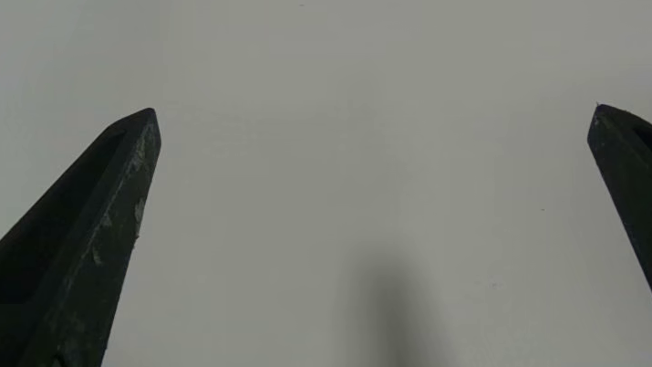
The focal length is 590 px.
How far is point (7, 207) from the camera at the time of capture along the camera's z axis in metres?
0.28

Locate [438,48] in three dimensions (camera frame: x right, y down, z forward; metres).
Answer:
(0.063, -0.076, 0.327)

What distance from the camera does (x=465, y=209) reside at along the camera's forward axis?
0.26m

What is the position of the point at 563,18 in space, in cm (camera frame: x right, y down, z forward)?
(13.9, -9.6, 33.7)

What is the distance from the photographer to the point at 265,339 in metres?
0.23

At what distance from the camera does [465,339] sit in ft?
0.73

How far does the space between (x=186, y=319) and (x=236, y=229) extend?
0.04 meters

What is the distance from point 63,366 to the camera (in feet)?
0.31

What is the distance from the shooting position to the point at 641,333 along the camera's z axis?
221 millimetres

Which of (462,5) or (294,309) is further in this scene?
(462,5)

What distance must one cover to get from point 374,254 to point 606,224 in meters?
0.10

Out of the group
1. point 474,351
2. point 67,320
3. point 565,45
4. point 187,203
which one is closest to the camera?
point 67,320

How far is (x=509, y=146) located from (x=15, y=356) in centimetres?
23.9

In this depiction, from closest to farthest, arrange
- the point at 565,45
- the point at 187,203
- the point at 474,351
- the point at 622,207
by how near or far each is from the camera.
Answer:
the point at 622,207, the point at 474,351, the point at 187,203, the point at 565,45

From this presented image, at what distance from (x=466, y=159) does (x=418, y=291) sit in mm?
73

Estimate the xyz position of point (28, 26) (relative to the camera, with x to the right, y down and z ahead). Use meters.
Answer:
(-0.191, -0.100, 0.367)

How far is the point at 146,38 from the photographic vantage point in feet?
1.15

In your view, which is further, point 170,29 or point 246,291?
point 170,29

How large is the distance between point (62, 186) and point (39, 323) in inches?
1.32

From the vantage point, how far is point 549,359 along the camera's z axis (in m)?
0.22

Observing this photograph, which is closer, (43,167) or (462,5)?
(43,167)

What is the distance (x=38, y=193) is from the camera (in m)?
0.28

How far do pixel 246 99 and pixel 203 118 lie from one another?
0.03 meters
